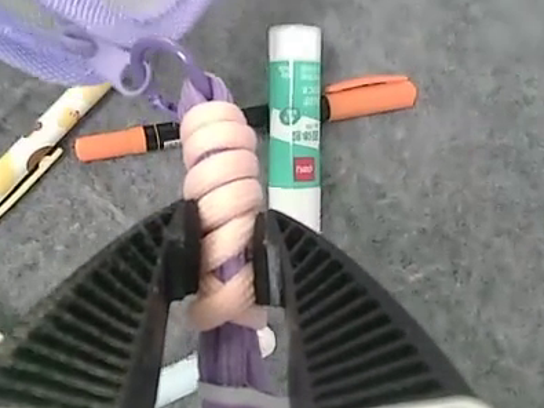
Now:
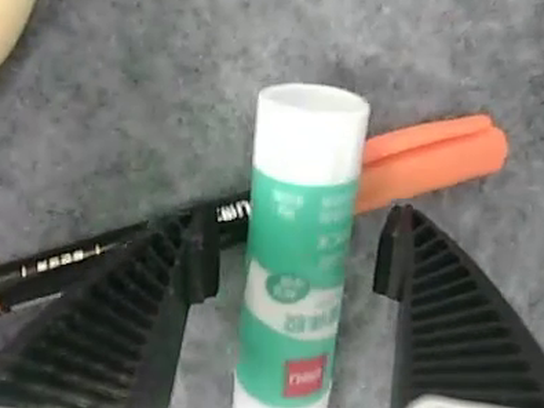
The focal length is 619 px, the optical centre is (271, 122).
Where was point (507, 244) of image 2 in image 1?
[418, 149]
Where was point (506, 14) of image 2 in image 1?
[411, 36]
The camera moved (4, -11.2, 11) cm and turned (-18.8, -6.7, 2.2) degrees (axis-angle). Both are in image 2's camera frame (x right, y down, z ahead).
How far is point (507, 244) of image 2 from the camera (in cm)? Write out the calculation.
Same point in image 1: (418, 149)
Lens distortion: small
Without the rotation = (418, 149) rotated by (18.8, 6.7, -2.2) degrees = (503, -70)
Shift in y = -70 − 244 = -314 px
Pixels from centre = -70 − 122 = -192 px
Depth = (focal length × move down − pixels from centre × move ahead) / shift = (619 × (-11.2) − (-192) × 11) / (-314) = (-6932.8 − (-2112)) / (-314) = -4820.8 / (-314) = 15.4 cm
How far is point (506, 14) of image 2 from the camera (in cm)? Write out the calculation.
Same point in image 1: (411, 36)
Lens distortion: small
Without the rotation = (411, 36) rotated by (18.8, 6.7, -2.2) degrees = (503, -205)
Shift in y = -205 − 14 = -219 px
Pixels from centre = -205 − 122 = -327 px
Depth = (focal length × move down − pixels from centre × move ahead) / shift = (619 × (-11.2) − (-327) × 11) / (-219) = (-6932.8 − (-3597)) / (-219) = -3335.8 / (-219) = 15.2 cm
